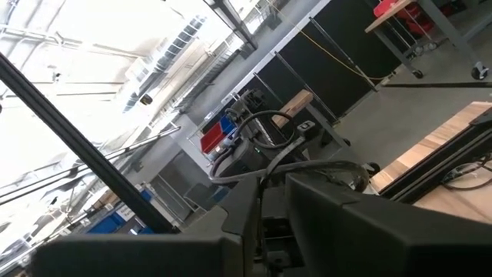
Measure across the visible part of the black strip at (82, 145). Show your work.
True size ≈ 4.2 cm
Edges: (75, 153), (88, 140)
Size in the image = sqrt((88 - 75)^2 + (153 - 140)^2) = 18 px
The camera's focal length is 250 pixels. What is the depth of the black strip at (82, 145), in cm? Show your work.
Depth = focal length * true size / size in the image = 250 * 4.2 / 18 = 58.3 cm
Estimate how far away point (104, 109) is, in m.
4.02
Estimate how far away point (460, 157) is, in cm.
47.6
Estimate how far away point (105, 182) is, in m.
0.61
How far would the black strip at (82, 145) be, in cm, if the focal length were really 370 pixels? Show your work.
Depth = focal length * true size / size in the image = 370 * 4.2 / 18 = 86.3 cm
